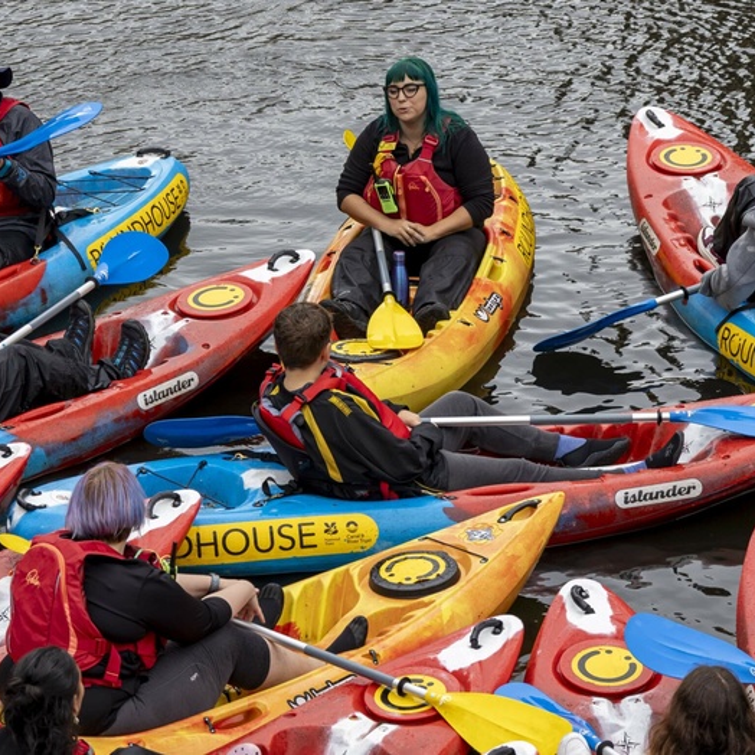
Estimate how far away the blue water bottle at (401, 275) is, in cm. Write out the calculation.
Endpoints: (399, 250), (402, 305)
Actual size ≈ 31.3 cm
Size in pixels = √((402 - 399)² + (305 - 250)²) = 55 px
Focal length ≈ 2810 px
Depth = focal length × actual size / size in pixels = 2810 × 31.3 / 55 = 1599.1 cm
